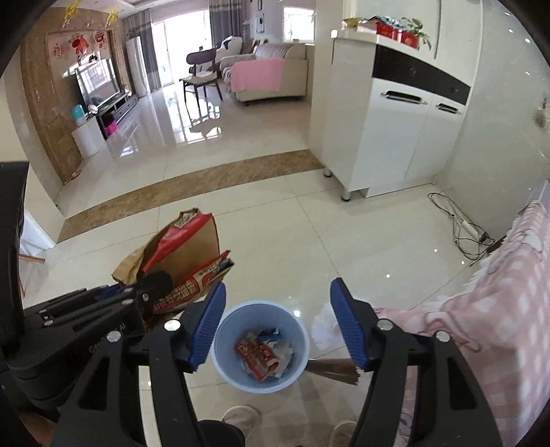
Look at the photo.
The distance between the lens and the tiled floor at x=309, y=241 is 95.5cm.
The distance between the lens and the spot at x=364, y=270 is 85.9cm.
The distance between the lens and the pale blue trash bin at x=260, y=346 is 58.3cm.
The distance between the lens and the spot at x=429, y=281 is 80.6cm.
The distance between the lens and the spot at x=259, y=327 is 61.9cm.
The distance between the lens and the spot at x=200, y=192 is 117.4cm.
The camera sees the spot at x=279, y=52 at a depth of 192.8cm.
